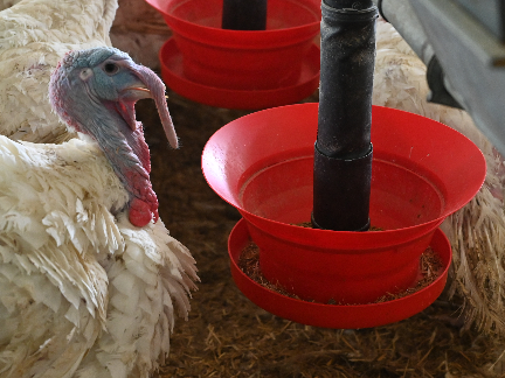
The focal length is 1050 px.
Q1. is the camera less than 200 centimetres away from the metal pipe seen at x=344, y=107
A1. yes

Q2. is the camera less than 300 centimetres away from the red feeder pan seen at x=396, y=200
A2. yes

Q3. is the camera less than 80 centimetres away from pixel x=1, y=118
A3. no

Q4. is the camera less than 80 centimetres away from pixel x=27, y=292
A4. no

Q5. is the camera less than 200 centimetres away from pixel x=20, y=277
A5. yes

